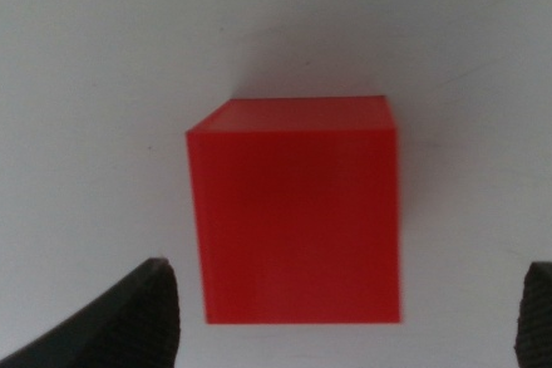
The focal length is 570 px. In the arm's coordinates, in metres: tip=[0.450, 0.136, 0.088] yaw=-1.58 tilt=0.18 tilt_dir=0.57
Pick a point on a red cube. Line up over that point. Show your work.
Red cube: pixel (296, 210)
Spot straight below the gripper: (354, 256)
Offset right in the picture ≈ -0.014 m
Offset up in the picture ≈ 0.012 m
Picture right, in the arm's axes = (cos(yaw), sin(yaw)) = (cos(-1.58), sin(-1.58)) = (-0.009, -1.000)
Picture up, in the arm's axes = (-sin(yaw), cos(yaw)) = (1.000, -0.009)
Move = offset right × picture right + offset up × picture up = -0.014 × (-0.009, -1.000) + 0.012 × (1.000, -0.009) = (0.012, 0.014) m
Target = tip + move = (0.450, 0.136) + (0.012, 0.014) = (0.462, 0.150) m
Length of the move = √(0.012² + 0.014²) = 0.018 m
Already lined up (within 0.02 m)? 0.018 < 0.02, so yes
